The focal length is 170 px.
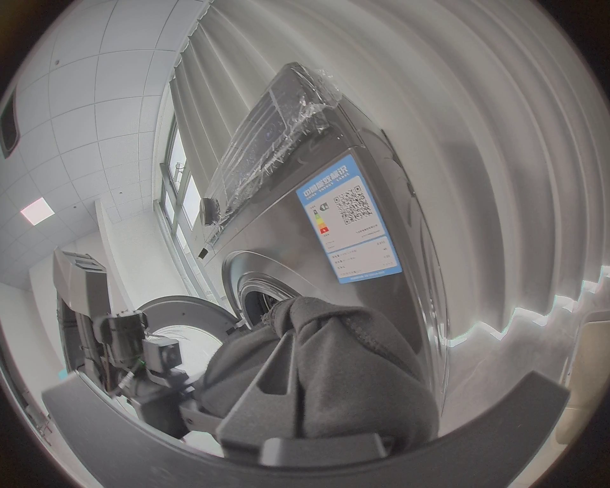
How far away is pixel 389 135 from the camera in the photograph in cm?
38.9

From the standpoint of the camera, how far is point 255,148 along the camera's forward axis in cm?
16.8

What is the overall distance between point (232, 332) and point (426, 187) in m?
0.71

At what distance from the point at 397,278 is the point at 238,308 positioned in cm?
46.8

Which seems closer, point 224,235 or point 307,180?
point 307,180

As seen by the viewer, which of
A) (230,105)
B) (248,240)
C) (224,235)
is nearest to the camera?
(248,240)

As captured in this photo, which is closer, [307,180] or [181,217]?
[307,180]

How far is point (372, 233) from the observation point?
0.13m

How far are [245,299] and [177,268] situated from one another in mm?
3644

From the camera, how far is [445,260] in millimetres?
417

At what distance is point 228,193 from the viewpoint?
0.753 ft

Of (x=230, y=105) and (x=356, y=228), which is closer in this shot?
(x=356, y=228)

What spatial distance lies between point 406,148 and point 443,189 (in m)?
0.16

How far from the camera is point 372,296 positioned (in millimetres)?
156

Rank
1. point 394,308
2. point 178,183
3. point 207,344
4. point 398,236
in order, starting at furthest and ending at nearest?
point 178,183
point 207,344
point 394,308
point 398,236

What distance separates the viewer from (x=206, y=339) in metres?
0.39

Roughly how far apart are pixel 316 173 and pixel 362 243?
75 millimetres

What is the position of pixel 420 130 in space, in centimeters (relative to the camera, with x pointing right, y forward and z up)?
(34.2, 36.9, 33.8)

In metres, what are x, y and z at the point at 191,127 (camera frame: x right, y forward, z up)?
(-0.866, 0.934, 0.888)

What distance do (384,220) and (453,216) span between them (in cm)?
47.7

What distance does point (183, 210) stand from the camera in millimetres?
2300

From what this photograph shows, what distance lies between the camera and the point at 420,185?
39.8 cm

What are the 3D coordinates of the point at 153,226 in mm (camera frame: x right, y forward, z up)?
(-3269, 2767, 379)
